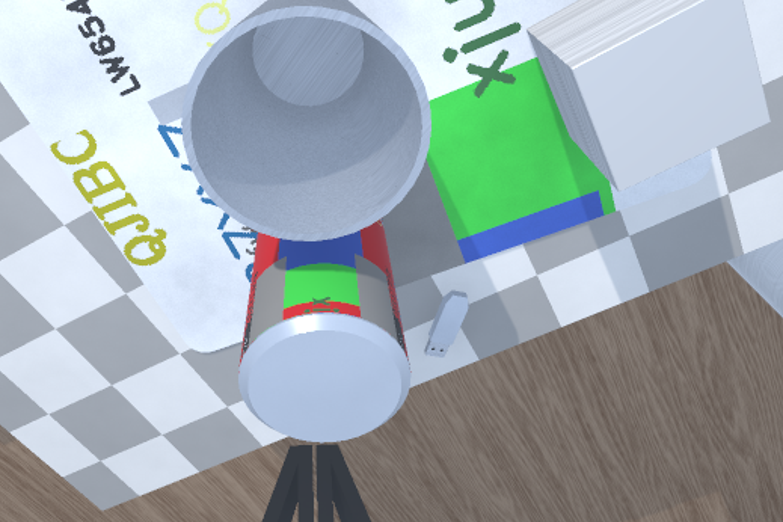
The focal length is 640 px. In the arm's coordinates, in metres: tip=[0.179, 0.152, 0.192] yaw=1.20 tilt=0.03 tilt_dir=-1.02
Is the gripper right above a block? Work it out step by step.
Block: pixel (654, 68)
Going straight down, the gripper lands at: (313, 97)
Gap right in the image ~ 0.128 m
Gap up in the image ~ 0.028 m
Image right, in the arm's axes = (cos(yaw), sin(yaw)) = (cos(1.20), sin(1.20)) = (0.362, 0.932)
Image up, in the arm's axes = (-sin(yaw), cos(yaw)) = (-0.932, 0.362)
Move = gap right * image right + gap up * image up = 0.128 * (0.362, 0.932) + 0.028 * (-0.932, 0.362) = (0.020, 0.129) m
New position = tip + move = (0.179, 0.152) + (0.020, 0.129) = (0.199, 0.281) m
Length of the move = sqrt(0.020**2 + 0.129**2) = 0.131 m
Lined up (within 0.02 m)? 0.131 >= 0.02, so no
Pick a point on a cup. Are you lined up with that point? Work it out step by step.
Cup: pixel (307, 118)
Going straight down, the gripper lands at: (313, 97)
Gap right in the image ~ -0.003 m
Gap up in the image ~ -0.006 m
Image right, in the arm's axes = (cos(yaw), sin(yaw)) = (cos(1.20), sin(1.20)) = (0.362, 0.932)
Image up, in the arm's axes = (-sin(yaw), cos(yaw)) = (-0.932, 0.362)
Move = gap right * image right + gap up * image up = -0.003 * (0.362, 0.932) + (-0.006) * (-0.932, 0.362) = (0.005, -0.005) m
New position = tip + move = (0.179, 0.152) + (0.005, -0.005) = (0.184, 0.147) m
Length of the move = sqrt(0.005**2 + (-0.005)**2) = 0.007 m
Lined up (within 0.02 m)? 0.007 < 0.02, so yes
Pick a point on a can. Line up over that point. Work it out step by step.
Can: pixel (323, 337)
Going straight down, the gripper lands at: (313, 97)
Gap right in the image ~ 0.003 m
Gap up in the image ~ -0.047 m
Image right, in the arm's axes = (cos(yaw), sin(yaw)) = (cos(1.20), sin(1.20)) = (0.362, 0.932)
Image up, in the arm's axes = (-sin(yaw), cos(yaw)) = (-0.932, 0.362)
Move = gap right * image right + gap up * image up = 0.003 * (0.362, 0.932) + (-0.047) * (-0.932, 0.362) = (0.045, -0.014) m
New position = tip + move = (0.179, 0.152) + (0.045, -0.014) = (0.224, 0.138) m
Length of the move = sqrt(0.045**2 + (-0.014)**2) = 0.047 m
Lined up before moving (within 0.02 m)? 0.047 >= 0.02, so no
